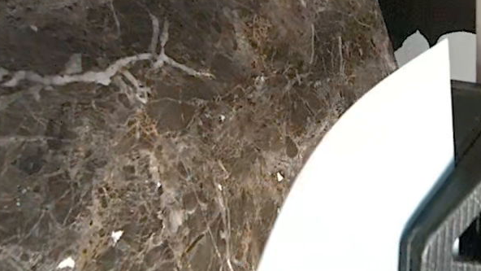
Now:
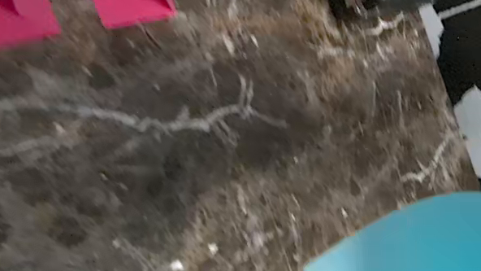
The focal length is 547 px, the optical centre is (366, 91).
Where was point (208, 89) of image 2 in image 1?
[108, 32]
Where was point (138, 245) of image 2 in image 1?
[9, 242]
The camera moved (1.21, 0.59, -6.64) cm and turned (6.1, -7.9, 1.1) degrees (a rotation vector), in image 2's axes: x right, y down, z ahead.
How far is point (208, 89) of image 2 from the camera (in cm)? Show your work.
Match in image 1: (108, 32)
Lens distortion: small
With the camera's turn undone = (108, 32) rotated by (-6.1, 7.9, -1.1) degrees = (196, 96)
Disparity in x = 196 - 208 = -12 px
Pixels from centre = 196 - 366 = -170 px
Depth = (focal length * move right - pixels from centre * move ahead) / disparity = (547 * 1.21 - (-170) * (-6.64)) / (-12) = (661.87 - 1128.8) / (-12) = -466.93 / (-12) = 38.9 cm
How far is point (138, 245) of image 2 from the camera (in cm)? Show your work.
Match in image 1: (9, 242)
Lens distortion: small, but non-square pixels can throw off triangulation
Depth by eye ~ 30.1 cm
